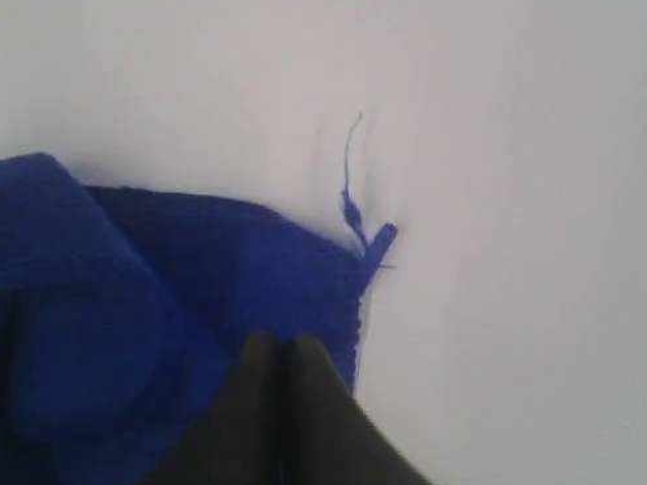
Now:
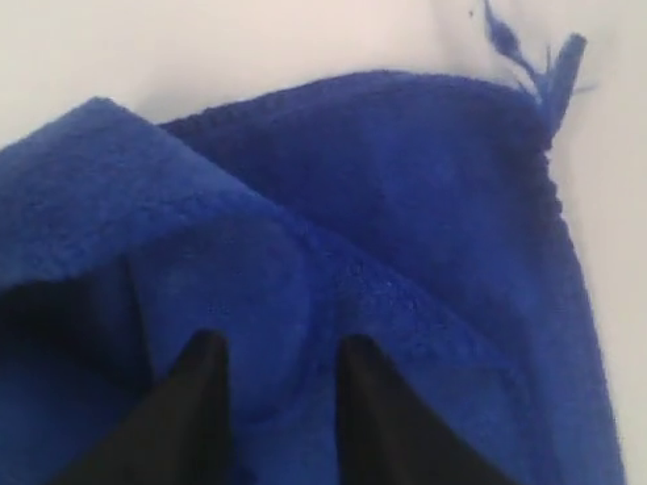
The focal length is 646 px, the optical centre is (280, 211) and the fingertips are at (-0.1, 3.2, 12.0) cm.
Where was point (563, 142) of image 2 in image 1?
[369, 295]
